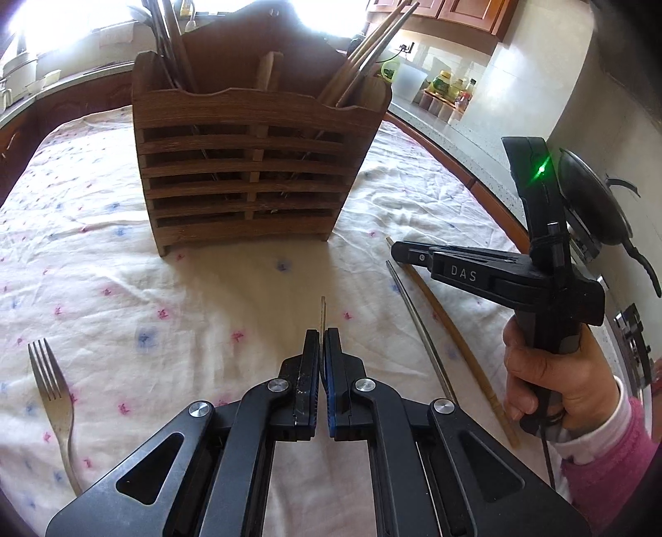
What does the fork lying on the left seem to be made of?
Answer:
Metal
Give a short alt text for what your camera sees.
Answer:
Gripper over a kitchen table with utensils
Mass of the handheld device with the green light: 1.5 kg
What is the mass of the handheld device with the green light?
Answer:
1.5 kg
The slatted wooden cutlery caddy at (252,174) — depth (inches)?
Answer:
5.6 in
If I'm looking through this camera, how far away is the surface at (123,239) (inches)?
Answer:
6.1 in
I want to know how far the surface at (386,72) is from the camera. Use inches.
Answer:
30.9 in
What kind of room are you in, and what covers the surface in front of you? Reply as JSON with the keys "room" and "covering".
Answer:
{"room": "kitchen", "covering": "white cloth with small pink and blue marks"}
